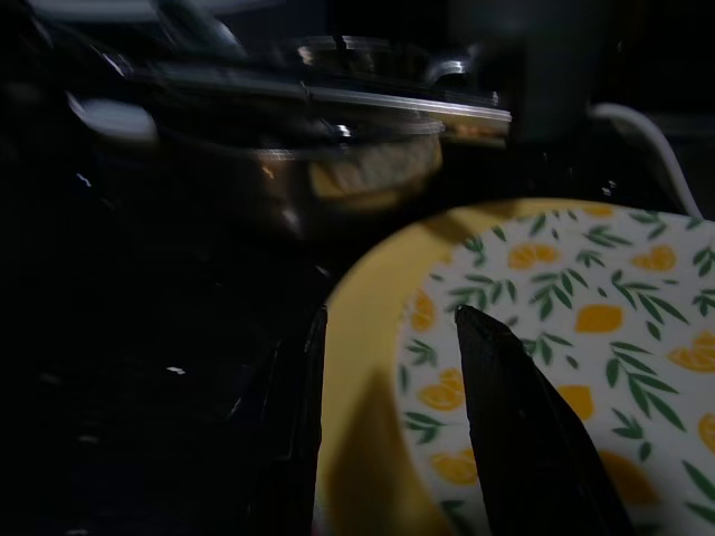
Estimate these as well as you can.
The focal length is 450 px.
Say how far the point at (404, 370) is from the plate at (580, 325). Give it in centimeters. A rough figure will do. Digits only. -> 8
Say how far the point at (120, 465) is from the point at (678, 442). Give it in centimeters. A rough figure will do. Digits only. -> 19
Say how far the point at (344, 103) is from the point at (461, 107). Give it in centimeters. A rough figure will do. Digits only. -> 5
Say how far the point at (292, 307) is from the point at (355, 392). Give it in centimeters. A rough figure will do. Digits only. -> 7
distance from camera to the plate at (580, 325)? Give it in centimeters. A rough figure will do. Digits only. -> 18
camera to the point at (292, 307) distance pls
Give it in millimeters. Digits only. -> 209
